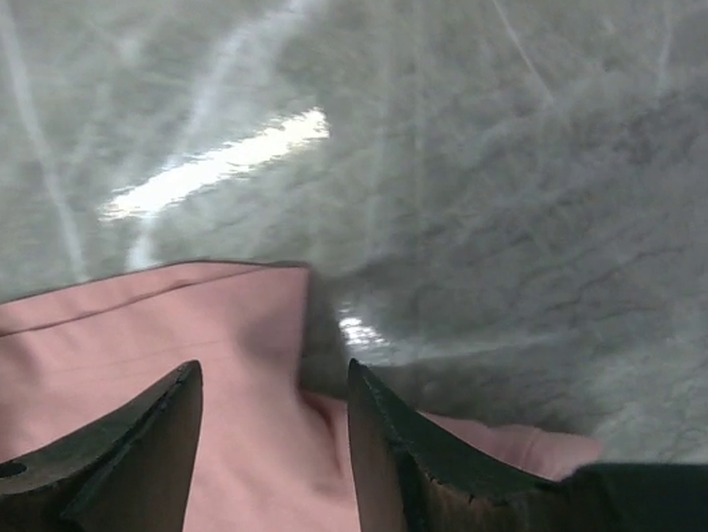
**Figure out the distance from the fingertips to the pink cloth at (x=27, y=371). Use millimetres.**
112 millimetres

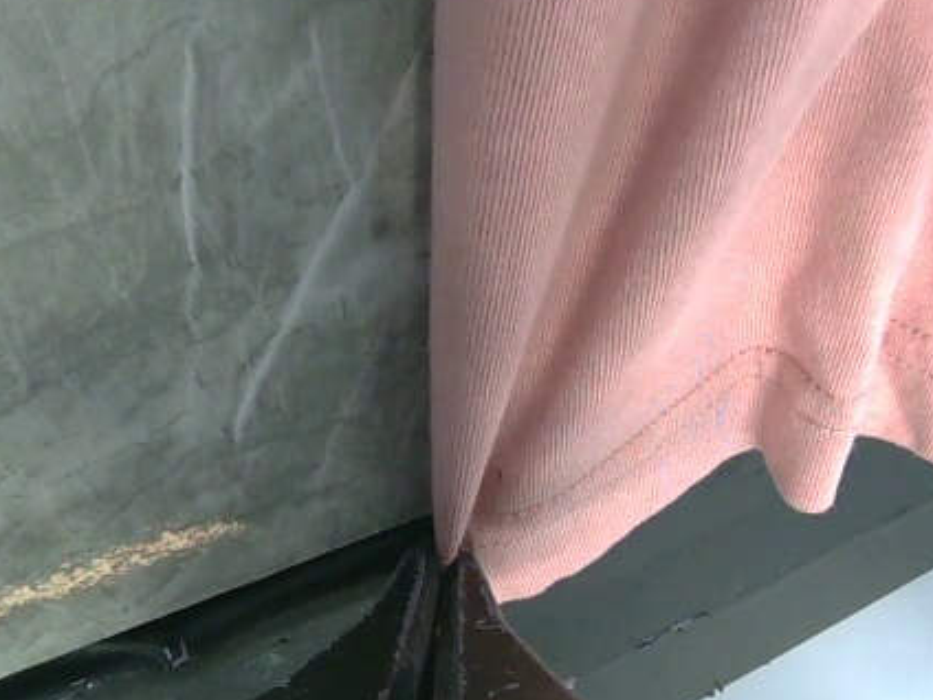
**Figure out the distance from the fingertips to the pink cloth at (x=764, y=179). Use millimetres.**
80 millimetres

